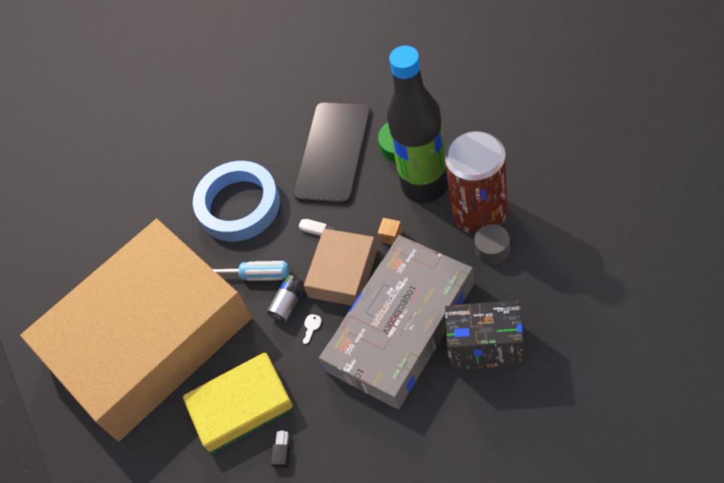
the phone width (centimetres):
8
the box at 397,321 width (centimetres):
10
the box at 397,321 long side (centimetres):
18
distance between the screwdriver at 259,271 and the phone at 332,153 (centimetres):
19
